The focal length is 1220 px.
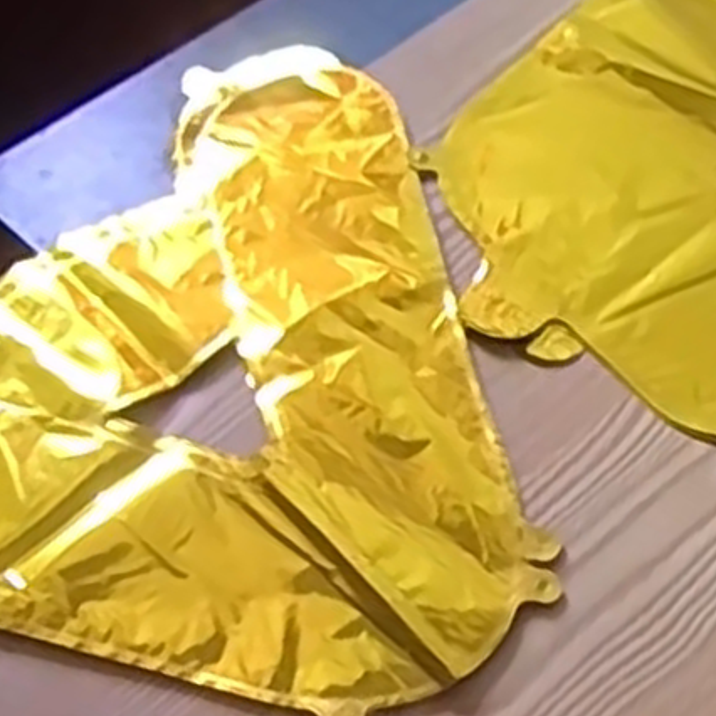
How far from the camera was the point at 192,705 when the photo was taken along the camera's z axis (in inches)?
19.13

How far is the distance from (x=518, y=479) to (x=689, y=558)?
0.273ft

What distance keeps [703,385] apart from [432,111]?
21.8cm

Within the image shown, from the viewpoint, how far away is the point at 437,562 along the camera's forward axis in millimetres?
518

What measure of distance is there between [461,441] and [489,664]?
0.366 feet

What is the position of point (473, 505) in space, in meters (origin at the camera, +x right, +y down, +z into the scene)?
(0.051, 0.065, 0.536)

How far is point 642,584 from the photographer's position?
1.673ft

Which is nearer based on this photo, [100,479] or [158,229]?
[100,479]

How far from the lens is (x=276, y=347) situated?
592mm

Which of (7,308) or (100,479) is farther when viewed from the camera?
(7,308)

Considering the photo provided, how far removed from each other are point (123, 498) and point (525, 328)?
0.207 metres

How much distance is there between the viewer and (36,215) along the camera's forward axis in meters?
0.683

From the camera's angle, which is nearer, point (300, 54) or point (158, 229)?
point (158, 229)

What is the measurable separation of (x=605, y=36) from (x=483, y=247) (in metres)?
0.172

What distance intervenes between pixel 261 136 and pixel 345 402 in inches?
7.35

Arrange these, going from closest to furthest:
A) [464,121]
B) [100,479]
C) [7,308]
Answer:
[100,479] < [7,308] < [464,121]

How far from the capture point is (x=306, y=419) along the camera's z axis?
562 millimetres

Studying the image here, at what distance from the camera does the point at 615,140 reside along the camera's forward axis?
0.671 metres

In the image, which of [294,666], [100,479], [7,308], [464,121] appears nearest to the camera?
[294,666]

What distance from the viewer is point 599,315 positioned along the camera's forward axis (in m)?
0.600

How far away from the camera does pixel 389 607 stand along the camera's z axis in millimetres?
496

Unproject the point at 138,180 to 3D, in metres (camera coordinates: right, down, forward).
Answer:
(-0.120, -0.096, 0.701)

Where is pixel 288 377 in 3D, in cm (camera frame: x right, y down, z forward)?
(-3.2, 1.0, 57.9)
